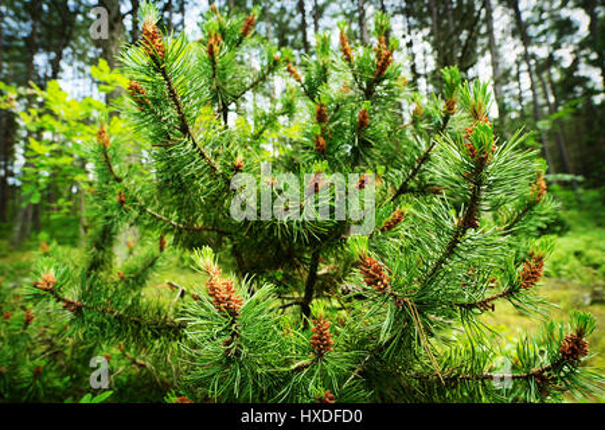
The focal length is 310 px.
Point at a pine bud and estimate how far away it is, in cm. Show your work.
Position in the image: (321, 337)
Opposite edges: (320, 317), (321, 356)
Apparent span = sqrt((321 - 320)**2 + (356 - 317)**2) = 39 px
Real span ~ 3.4 cm
Depth = focal length * real span / apparent span = 310 * 3.4 / 39 = 27.0 cm
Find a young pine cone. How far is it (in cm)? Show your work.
Position in the image: (382, 57)
Opposite edges: (379, 77), (383, 36)
Apparent span = sqrt((383 - 379)**2 + (77 - 36)**2) = 41 px
Real span ~ 4.9 cm
Depth = focal length * real span / apparent span = 310 * 4.9 / 41 = 37.0 cm
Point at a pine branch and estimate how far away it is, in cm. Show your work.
Position in the image: (114, 313)
Opposite edges: (36, 286), (180, 329)
Apparent span = sqrt((180 - 36)**2 + (329 - 286)**2) = 150 px
Real span ~ 17.6 cm
Depth = focal length * real span / apparent span = 310 * 17.6 / 150 = 36.4 cm
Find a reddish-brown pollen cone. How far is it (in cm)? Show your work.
Position in the image: (223, 294)
Opposite edges: (211, 276), (237, 315)
Apparent span = sqrt((237 - 211)**2 + (315 - 276)**2) = 47 px
Real span ~ 3.7 cm
Depth = focal length * real span / apparent span = 310 * 3.7 / 47 = 24.4 cm
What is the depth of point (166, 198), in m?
0.436
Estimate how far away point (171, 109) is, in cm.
32.2
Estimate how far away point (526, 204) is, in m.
0.394
